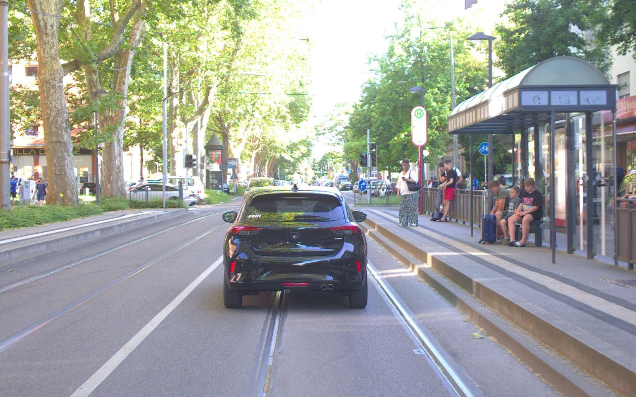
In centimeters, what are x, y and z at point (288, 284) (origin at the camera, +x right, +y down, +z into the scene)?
(-30, 98, 1237)

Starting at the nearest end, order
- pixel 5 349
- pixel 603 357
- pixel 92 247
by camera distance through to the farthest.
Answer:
pixel 603 357 < pixel 5 349 < pixel 92 247

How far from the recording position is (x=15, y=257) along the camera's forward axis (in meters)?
19.5

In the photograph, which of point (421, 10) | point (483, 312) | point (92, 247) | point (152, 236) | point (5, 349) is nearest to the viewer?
point (5, 349)

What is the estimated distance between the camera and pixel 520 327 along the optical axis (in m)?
10.6

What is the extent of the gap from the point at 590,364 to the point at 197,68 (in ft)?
225

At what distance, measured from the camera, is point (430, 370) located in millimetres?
9097

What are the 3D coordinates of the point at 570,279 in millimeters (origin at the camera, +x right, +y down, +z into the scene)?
(3017, 1006, 13465)

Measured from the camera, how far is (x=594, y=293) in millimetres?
11880

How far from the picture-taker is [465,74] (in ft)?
251

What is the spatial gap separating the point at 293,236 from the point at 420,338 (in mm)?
2223

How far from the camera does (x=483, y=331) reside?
11182 millimetres

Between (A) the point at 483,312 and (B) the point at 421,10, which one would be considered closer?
(A) the point at 483,312

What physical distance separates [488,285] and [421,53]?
215 ft

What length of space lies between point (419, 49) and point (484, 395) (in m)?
70.1

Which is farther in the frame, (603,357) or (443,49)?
(443,49)

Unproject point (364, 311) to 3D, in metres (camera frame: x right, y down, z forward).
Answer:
(0.56, 1.34, 13.05)

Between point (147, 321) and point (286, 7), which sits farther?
point (286, 7)

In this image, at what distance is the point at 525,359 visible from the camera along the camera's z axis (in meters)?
9.43

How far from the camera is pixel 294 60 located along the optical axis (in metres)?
72.5

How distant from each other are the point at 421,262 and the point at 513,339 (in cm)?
859

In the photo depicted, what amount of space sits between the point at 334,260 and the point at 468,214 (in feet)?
66.7

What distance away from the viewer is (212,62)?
75454 millimetres
